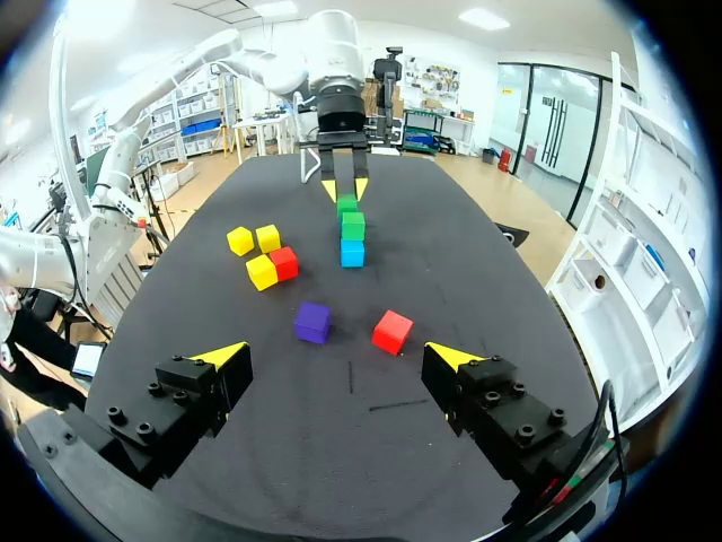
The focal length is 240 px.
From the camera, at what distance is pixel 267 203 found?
18.90 inches

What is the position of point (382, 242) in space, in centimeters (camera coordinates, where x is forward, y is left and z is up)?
(37.7, -5.8, 3.3)

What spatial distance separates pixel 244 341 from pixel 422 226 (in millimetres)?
344

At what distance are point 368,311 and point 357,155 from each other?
0.238 meters

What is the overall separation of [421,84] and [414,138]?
1185mm

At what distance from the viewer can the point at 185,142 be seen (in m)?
3.558

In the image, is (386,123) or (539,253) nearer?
(539,253)

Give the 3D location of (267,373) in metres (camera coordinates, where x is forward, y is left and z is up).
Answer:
(0.210, 0.078, -0.109)

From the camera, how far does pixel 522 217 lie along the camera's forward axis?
2.162 m

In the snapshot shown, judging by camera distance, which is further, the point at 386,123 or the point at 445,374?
the point at 386,123

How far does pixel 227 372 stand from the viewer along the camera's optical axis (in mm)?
80

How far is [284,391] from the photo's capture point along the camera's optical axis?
19.7cm

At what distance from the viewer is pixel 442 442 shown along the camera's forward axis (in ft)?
0.508

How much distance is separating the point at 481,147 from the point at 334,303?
17.025ft

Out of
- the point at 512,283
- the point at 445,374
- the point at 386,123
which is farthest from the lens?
the point at 386,123

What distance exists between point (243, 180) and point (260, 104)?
162.94 inches

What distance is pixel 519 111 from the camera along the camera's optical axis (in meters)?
2.722

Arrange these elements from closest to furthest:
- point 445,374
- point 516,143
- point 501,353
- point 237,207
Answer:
point 445,374 → point 501,353 → point 237,207 → point 516,143

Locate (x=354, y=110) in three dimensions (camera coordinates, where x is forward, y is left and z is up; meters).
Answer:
(0.272, -0.011, 0.204)

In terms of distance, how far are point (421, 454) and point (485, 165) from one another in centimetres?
462.9

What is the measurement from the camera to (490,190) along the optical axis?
2636 millimetres

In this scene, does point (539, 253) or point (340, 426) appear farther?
point (539, 253)

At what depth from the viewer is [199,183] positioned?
2.707m
